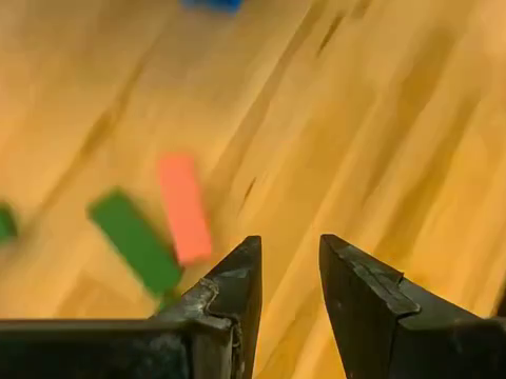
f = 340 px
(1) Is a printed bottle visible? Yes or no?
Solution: no
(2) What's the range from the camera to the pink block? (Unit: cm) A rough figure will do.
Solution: 24 cm
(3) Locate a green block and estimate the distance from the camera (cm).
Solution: (135, 241), 23 cm
